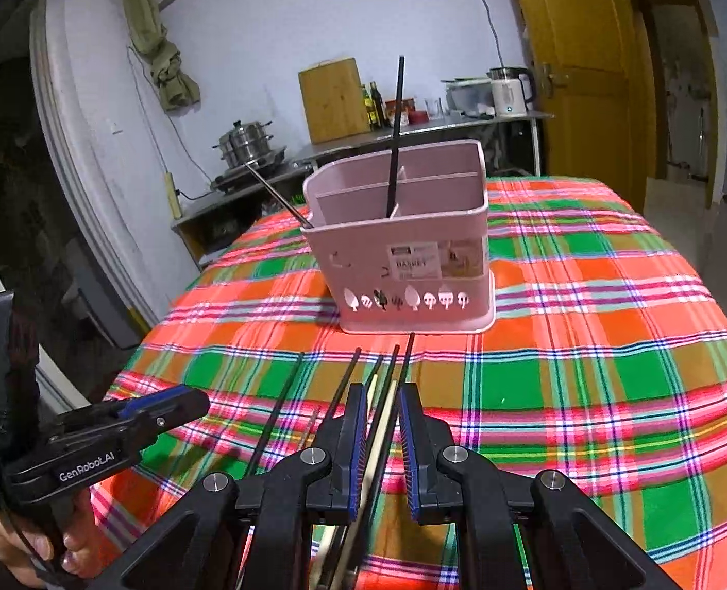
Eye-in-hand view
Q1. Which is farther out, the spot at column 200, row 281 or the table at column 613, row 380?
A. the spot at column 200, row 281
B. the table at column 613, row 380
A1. A

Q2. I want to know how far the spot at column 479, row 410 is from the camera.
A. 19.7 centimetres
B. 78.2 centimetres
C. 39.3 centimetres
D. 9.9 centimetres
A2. A

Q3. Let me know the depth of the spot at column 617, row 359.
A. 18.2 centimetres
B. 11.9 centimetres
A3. A

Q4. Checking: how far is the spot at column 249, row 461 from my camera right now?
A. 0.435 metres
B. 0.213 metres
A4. B

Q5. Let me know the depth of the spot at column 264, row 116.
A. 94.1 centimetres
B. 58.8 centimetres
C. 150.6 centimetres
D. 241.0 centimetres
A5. C

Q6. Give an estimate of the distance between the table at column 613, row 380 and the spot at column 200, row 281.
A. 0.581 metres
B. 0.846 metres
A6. A

